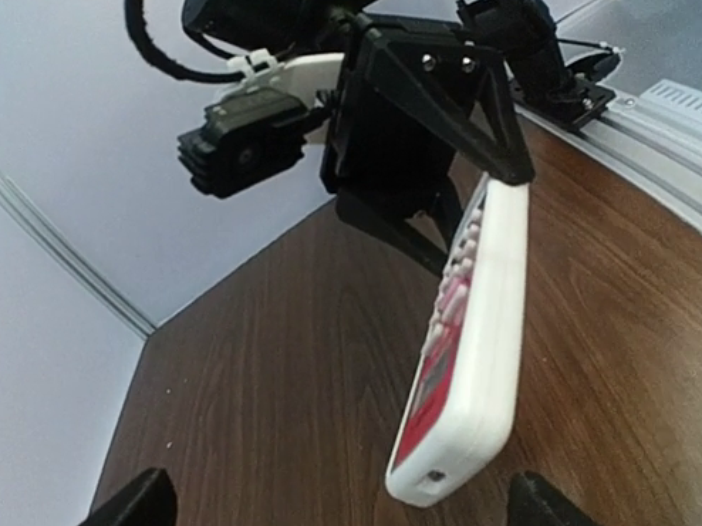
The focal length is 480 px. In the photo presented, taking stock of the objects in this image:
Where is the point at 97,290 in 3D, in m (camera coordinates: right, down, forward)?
(-0.462, 0.053, 0.788)

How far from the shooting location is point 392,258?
0.492 m

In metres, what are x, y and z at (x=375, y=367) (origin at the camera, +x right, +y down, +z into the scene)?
(0.021, 0.086, 0.388)

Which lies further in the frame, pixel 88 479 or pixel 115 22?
pixel 115 22

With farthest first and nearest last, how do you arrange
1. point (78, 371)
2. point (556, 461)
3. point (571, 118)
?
point (78, 371) > point (571, 118) > point (556, 461)

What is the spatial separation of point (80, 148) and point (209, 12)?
60.2 cm

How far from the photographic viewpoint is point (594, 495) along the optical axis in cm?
20.6

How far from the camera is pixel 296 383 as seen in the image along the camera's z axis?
0.440m

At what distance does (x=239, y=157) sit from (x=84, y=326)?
0.693 meters

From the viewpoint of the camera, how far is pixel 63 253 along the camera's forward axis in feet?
2.462

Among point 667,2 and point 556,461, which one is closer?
point 556,461

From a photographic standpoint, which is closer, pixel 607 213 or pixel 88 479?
pixel 607 213

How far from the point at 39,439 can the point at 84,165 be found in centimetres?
44.3

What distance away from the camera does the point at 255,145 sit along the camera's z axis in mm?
189

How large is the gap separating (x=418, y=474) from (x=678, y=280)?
0.245 meters

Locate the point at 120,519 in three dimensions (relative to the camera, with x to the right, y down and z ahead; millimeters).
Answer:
(-40, 45, 69)

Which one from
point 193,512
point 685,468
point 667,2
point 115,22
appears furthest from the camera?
point 115,22

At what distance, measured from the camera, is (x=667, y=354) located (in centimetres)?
23.2

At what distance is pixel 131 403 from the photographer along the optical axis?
2.120ft

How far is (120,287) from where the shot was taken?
819mm

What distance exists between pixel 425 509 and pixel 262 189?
580mm

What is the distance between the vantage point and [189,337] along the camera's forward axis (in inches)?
26.78

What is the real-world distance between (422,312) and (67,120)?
646mm
